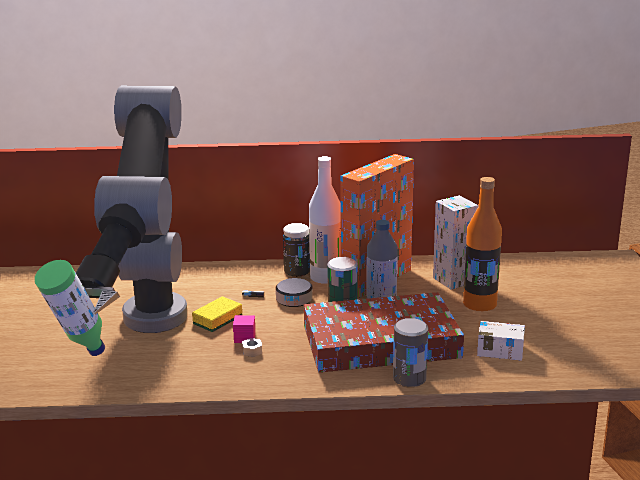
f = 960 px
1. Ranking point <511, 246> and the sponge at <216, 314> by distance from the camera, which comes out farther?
Point <511, 246>
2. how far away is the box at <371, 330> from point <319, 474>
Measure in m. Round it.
1.0 m
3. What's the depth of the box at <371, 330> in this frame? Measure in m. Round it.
2.0 m
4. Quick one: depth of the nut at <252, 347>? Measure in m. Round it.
2.0 m
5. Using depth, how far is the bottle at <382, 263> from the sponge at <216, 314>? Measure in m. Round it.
0.4 m
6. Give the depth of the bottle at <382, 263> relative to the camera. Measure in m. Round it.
2.1 m
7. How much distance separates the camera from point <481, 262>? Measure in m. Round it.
2.1 m
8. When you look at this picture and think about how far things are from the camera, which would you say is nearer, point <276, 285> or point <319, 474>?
Point <276, 285>
